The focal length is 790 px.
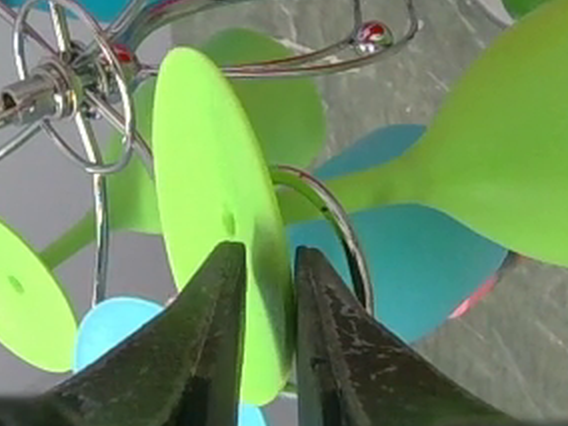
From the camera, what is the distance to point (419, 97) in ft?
1.80

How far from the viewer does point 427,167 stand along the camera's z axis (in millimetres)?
186

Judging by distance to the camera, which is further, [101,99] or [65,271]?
[65,271]

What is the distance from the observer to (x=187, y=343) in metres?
0.10

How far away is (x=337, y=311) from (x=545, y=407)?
0.53 m

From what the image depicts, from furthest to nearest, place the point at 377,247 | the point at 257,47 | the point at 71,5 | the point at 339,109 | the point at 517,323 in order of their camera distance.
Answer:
1. the point at 339,109
2. the point at 517,323
3. the point at 257,47
4. the point at 377,247
5. the point at 71,5

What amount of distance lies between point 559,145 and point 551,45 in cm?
2.7

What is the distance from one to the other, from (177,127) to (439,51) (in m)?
0.39

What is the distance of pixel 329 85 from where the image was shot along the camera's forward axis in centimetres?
60.8

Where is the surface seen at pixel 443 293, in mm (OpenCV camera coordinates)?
(60, 30, 301)

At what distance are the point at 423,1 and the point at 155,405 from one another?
476 millimetres

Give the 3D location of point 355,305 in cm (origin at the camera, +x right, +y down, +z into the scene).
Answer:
(1.0, 1.3, 11.1)

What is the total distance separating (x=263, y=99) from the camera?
1.159ft

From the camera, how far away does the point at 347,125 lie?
610 millimetres

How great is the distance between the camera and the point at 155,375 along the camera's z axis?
0.09m

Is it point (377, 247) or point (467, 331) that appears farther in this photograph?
point (467, 331)

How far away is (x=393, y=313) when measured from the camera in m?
0.28
